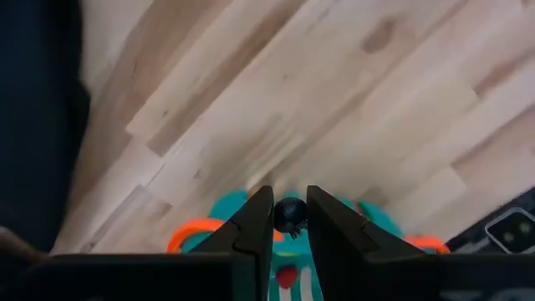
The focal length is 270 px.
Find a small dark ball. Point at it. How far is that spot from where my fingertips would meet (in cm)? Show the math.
Where the fingertips would meet: at (294, 200), depth ≈ 11.0 cm
Small dark ball: at (290, 207), depth ≈ 11.1 cm
Forward = object depth − fingertip depth = 11.1 − 11.0 = 0.1 cm
Right of the fingertips ≈ -0.1 cm
Down from the fingertips ≈ 0.3 cm
Total distance = √(forward² + right² + down²) = √(0.1² + (-0.1)² + 0.3²) = 0.3 cm
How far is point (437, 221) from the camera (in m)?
0.317
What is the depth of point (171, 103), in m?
0.248
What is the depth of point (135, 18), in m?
0.218
